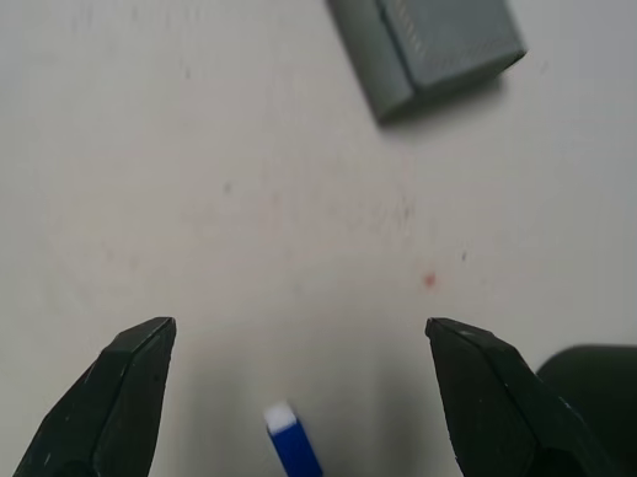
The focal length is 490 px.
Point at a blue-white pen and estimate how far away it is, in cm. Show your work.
Pixel: (295, 459)
Edge pixels: (282, 465), (314, 450)
Size in the image = sqrt((314 - 282)**2 + (465 - 450)**2) = 35 px
True size ~ 1.4 cm
Distance = focal length * true size / size in the image = 490 * 1.4 / 35 = 19.6 cm
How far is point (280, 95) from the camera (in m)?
0.19
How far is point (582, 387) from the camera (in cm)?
17.3
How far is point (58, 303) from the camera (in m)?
0.18
